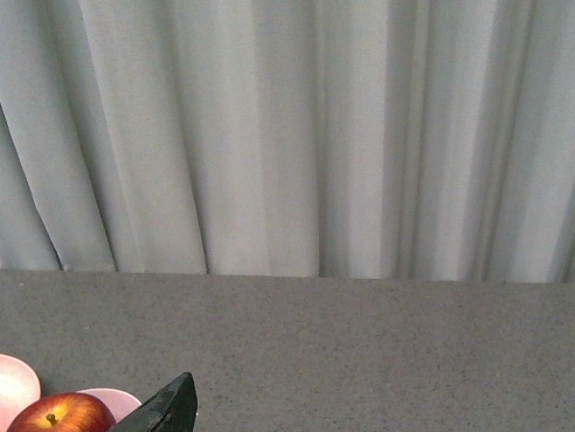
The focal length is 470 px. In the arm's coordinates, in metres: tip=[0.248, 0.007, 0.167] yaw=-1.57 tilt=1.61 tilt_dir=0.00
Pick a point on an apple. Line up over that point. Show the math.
Apple: pixel (62, 423)
Where the gripper would land: below the picture
Offset right in the picture: about -0.223 m
Offset up in the picture: about 0.180 m
Picture right, in the arm's axes = (cos(yaw), sin(yaw)) = (cos(-1.57), sin(-1.57)) = (0.001, -1.000)
Picture up, in the arm's axes = (-sin(yaw), cos(yaw)) = (1.000, 0.001)
Move = offset right * picture right + offset up * picture up = -0.223 * (0.001, -1.000) + 0.180 * (1.000, 0.001) = (0.180, 0.223) m
Goal = tip + move = (0.248, 0.007) + (0.180, 0.223) = (0.428, 0.230) m
Distance to move = sqrt(0.180^2 + 0.223^2) = 0.287 m
Lined up to begin with (within 0.02 m)? 0.287 >= 0.02, so no
